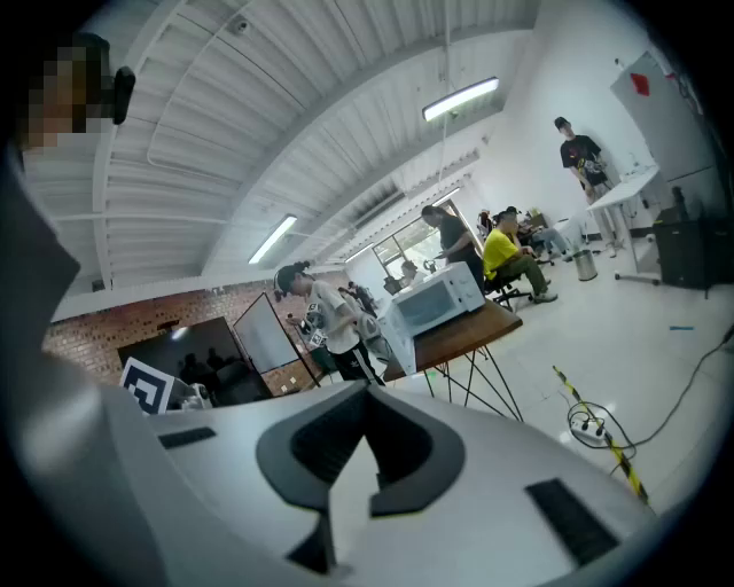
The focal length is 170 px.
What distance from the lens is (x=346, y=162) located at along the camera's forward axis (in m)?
2.341

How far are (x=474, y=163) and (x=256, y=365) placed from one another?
7019mm

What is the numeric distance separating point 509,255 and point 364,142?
2.501 m

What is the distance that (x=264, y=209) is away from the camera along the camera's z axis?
2330mm

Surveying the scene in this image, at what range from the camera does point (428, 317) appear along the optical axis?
3.080 feet

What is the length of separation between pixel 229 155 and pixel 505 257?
328.6 cm

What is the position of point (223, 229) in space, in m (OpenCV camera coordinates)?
(-1.947, -0.831, 1.872)

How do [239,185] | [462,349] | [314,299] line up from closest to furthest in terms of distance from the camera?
[462,349] < [314,299] < [239,185]

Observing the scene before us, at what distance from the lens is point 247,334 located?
7.520ft

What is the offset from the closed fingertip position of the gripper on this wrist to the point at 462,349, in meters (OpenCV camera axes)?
(0.376, 0.170, 0.491)

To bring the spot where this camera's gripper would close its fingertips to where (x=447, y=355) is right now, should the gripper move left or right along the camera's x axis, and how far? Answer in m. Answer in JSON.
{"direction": "right", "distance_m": 0.324}

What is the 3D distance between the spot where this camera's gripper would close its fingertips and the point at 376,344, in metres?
1.291

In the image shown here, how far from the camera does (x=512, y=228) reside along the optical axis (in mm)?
1675

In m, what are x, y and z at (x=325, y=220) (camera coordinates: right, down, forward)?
(-0.840, -1.420, 3.287)

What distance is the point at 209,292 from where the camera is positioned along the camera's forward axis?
2337 millimetres

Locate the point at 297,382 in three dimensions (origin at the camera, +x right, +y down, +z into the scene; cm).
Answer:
(-133.7, 176.5, 298.4)

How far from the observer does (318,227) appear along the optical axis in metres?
3.357

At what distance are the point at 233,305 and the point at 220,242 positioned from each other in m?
1.192

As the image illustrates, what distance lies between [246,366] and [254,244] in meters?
2.341

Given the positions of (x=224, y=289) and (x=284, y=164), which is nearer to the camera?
(x=284, y=164)

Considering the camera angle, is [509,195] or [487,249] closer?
[487,249]

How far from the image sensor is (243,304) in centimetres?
283.5

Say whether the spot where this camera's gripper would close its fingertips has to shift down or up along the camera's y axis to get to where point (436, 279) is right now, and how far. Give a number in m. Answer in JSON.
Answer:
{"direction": "up", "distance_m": 0.117}

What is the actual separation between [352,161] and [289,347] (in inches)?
113.55

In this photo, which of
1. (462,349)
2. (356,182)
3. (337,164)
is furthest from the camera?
(356,182)

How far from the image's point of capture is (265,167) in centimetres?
147.9

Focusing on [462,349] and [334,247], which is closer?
[462,349]
